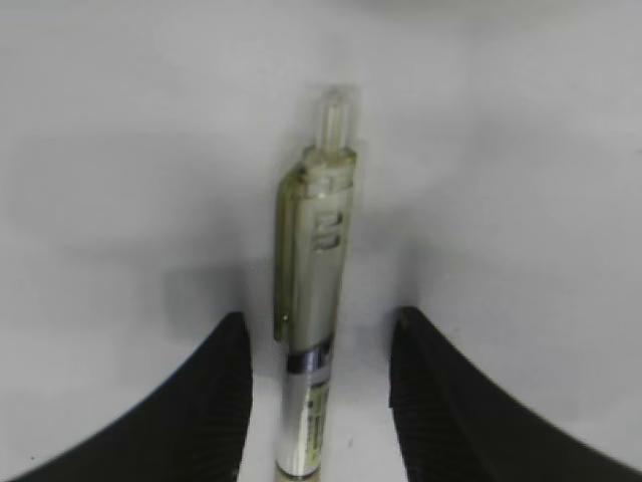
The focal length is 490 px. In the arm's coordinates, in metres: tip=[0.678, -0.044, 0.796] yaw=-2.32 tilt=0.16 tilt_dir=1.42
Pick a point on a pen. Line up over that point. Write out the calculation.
Pen: at (313, 301)
Going straight down, the gripper lands at: (318, 325)
Error right in the picture ≈ 0.000 m
Error up in the picture ≈ 0.013 m
Picture right, in the arm's axes = (cos(yaw), sin(yaw)) = (cos(-2.32), sin(-2.32)) = (-0.681, -0.732)
Picture up, in the arm's axes = (-sin(yaw), cos(yaw)) = (0.732, -0.681)
Move = error right × picture right + error up × picture up = 0.000 × (-0.681, -0.732) + 0.013 × (0.732, -0.681) = (0.010, -0.009) m
Goal = tip + move = (0.678, -0.044) + (0.010, -0.009) = (0.688, -0.053) m
Distance to move = √(0.010² + (-0.009)²) = 0.013 m
Already lined up (within 0.02 m)? 0.013 < 0.02, so yes
